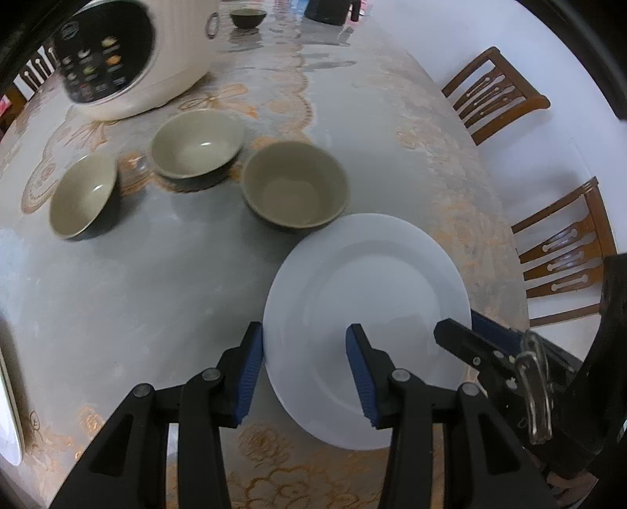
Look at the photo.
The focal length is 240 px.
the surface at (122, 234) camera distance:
4.8 in
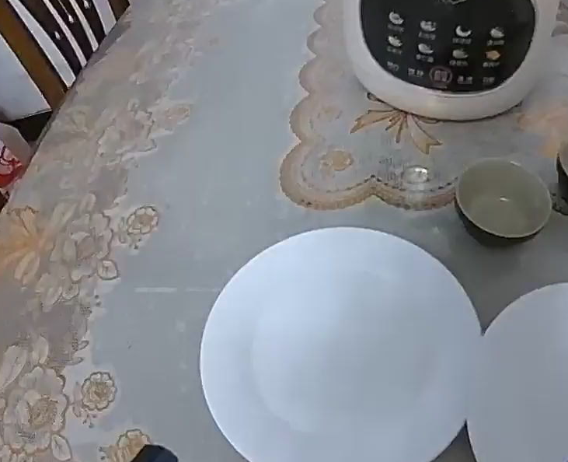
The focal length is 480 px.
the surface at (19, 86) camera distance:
60.0 in
